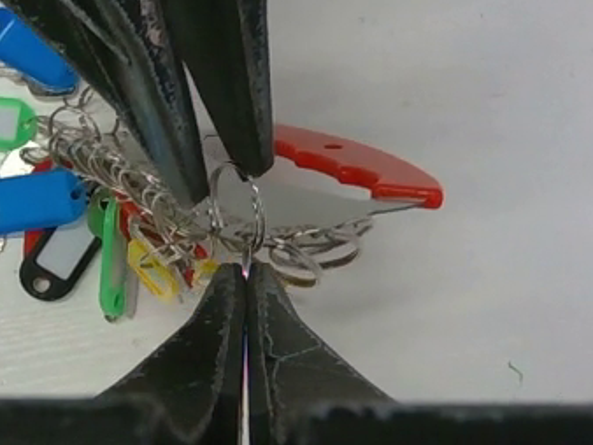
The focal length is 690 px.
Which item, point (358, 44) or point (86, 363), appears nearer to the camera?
point (86, 363)

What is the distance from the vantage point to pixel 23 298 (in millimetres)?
262

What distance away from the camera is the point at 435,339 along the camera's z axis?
0.29 meters

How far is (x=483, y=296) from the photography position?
29.9cm

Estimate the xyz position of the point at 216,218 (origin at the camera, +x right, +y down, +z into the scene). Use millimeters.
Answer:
(-20, -1, 167)

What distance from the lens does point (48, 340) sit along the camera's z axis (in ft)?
0.86

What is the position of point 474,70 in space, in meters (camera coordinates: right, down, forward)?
(0.080, -0.069, 0.313)

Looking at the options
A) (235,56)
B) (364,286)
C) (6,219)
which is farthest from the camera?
(364,286)

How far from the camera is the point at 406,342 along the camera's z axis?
0.950 feet

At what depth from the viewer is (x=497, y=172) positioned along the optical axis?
308 mm

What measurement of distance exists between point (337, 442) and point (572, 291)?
11.75 inches

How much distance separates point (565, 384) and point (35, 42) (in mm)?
262

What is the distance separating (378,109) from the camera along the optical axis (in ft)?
0.99

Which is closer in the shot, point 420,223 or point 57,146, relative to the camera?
point 57,146

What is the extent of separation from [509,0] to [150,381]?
29.3cm

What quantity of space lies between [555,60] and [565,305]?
0.11 metres

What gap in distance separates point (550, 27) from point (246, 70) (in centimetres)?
23.5

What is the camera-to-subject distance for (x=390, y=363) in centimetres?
28.7

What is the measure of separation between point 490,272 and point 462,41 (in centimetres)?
10.5

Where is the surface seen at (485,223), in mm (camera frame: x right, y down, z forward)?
(82, 0, 304)

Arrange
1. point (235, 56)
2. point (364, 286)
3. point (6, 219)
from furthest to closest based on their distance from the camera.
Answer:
point (364, 286) → point (6, 219) → point (235, 56)

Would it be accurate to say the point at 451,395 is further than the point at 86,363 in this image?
Yes

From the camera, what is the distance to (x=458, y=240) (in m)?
0.30
